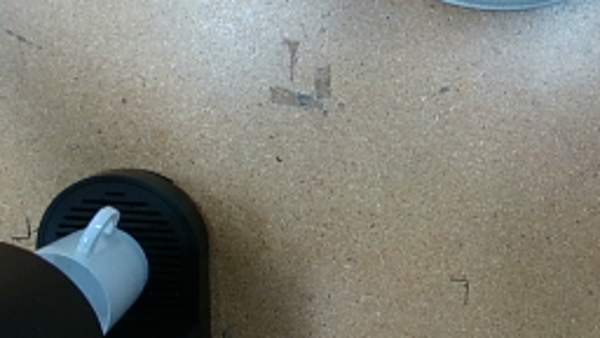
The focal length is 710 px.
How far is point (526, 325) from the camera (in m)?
0.563
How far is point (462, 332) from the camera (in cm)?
56.6
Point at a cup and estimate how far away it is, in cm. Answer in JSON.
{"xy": [99, 257], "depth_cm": 47.6}
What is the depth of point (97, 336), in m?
0.355
